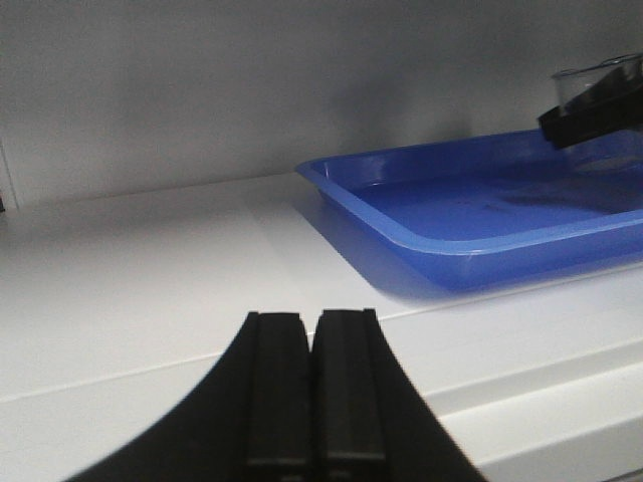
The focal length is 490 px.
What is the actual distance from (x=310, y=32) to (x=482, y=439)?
463 millimetres

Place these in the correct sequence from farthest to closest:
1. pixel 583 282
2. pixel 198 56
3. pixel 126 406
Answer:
1. pixel 198 56
2. pixel 583 282
3. pixel 126 406

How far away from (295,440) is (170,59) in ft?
1.618

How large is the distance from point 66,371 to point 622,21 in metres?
0.736

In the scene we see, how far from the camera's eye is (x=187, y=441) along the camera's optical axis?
0.071m

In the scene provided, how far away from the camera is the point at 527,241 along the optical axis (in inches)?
9.93

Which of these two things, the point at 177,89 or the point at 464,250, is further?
the point at 177,89

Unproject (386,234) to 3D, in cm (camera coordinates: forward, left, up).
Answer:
(26.3, -4.1, -0.8)

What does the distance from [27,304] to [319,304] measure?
0.591ft

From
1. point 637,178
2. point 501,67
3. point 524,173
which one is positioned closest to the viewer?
point 637,178

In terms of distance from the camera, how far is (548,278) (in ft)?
0.889

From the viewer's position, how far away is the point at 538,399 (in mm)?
185

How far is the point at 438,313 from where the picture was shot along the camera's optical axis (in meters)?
0.246

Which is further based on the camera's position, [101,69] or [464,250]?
[101,69]

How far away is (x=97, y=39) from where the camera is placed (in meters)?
0.481

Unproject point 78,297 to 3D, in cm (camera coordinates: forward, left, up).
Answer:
(30.7, 14.2, -4.9)

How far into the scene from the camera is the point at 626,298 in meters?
0.246

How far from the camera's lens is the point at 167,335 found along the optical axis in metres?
0.251

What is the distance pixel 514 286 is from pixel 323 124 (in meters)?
0.350

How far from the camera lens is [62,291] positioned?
1.041 ft

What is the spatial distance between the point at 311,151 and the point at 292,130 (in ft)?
0.110

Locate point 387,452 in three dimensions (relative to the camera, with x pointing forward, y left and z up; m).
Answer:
(0.071, -0.011, -0.033)
